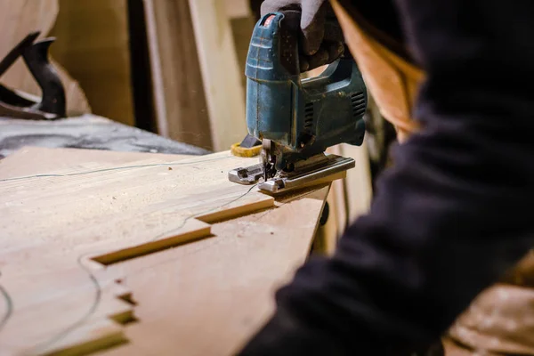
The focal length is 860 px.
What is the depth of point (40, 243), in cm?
84.1
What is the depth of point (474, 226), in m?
0.562
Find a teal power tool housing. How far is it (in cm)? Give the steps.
Position in the image: (298, 109)
Edges: (286, 13), (305, 182)
Apparent size = √((305 - 286)² + (182 - 13)²) = 170 px
True size ≈ 19.5 cm
Distance from the camera = focal length × true size / apparent size = 860 × 19.5 / 170 = 98.6 cm
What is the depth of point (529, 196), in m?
0.560
